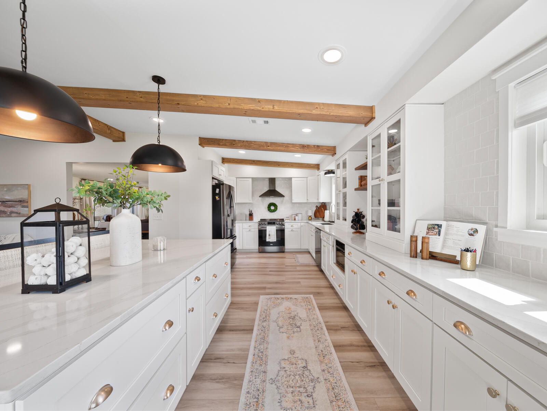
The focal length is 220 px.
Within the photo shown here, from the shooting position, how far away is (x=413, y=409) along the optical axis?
53.4 inches

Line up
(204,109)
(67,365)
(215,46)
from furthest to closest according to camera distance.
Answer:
(204,109), (215,46), (67,365)

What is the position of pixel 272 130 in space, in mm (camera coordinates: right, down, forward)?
(-5, -1232, 3637)

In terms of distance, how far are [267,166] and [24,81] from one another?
5.28 m

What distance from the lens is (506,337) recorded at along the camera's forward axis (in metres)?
0.73

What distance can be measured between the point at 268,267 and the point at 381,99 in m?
3.53

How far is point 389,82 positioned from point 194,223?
3496 millimetres

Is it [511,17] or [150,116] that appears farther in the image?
[150,116]

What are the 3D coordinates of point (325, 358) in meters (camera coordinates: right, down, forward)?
(0.44, 1.28, 1.82)

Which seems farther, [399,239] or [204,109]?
[204,109]

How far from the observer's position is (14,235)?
3.84 meters

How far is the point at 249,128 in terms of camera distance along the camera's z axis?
359 centimetres

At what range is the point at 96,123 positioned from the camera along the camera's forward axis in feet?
11.7

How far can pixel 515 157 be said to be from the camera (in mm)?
1251

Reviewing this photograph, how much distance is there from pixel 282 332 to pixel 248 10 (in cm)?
263

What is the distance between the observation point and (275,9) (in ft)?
4.43

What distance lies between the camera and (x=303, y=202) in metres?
6.52

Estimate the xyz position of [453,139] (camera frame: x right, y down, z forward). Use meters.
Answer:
(1.50, -0.54, 1.74)

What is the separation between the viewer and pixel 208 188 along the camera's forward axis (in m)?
4.00

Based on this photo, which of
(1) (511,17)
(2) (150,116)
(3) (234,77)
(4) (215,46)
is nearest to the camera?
(1) (511,17)

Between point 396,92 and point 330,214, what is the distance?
3981 mm

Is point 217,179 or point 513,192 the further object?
point 217,179

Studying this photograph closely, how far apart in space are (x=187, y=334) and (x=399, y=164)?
86.1 inches
